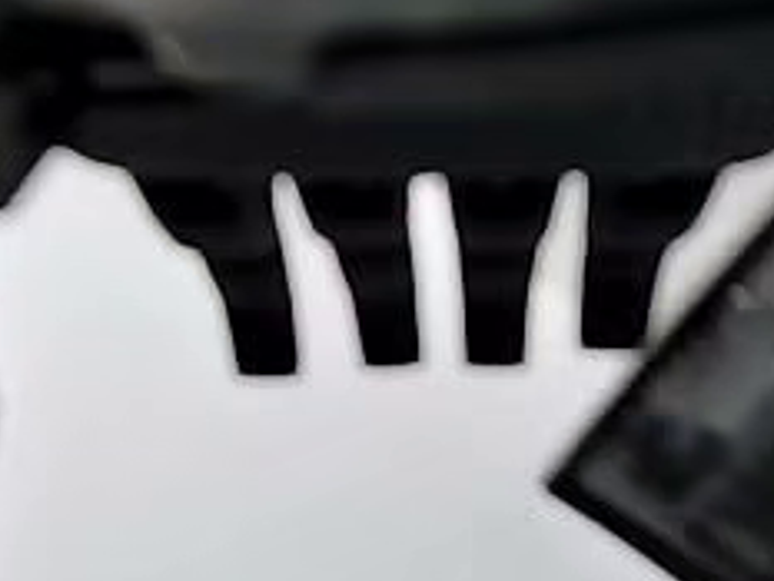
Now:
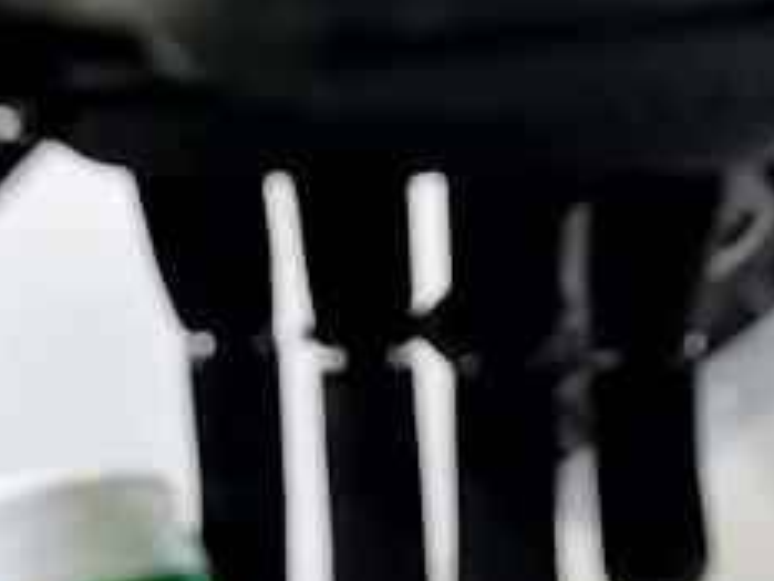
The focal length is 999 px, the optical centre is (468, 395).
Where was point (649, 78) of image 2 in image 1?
on the gripper
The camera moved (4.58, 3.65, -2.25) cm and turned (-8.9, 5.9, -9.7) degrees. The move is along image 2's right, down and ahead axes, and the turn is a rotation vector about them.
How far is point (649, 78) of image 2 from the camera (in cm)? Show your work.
Same point in image 1: it moves with the camera, so can't triangulate
Depth ~ 6.4 cm
